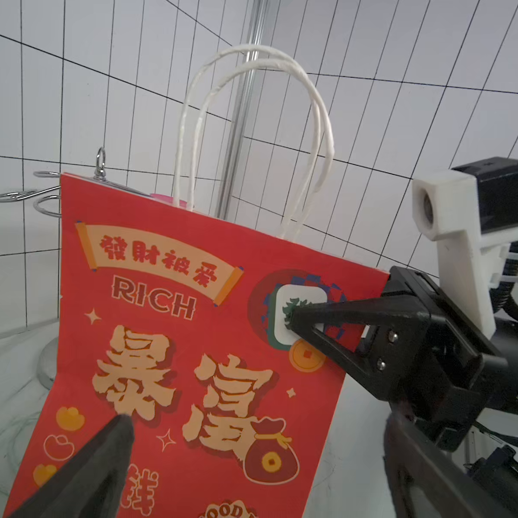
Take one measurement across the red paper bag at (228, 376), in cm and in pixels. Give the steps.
Real span ≈ 21.1 cm
Edges: (58, 348), (338, 395)
Apparent span = √((338 - 58)² + (395 - 348)²) = 284 px
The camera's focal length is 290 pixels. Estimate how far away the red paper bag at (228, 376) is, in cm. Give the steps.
Depth = focal length · real span / apparent span = 290 · 21.1 / 284 = 21.5 cm
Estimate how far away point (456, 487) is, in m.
0.060
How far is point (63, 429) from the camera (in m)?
0.218
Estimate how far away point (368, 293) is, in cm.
19.5
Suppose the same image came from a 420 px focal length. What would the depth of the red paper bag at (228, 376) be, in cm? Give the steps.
Depth = focal length · real span / apparent span = 420 · 21.1 / 284 = 31.2 cm
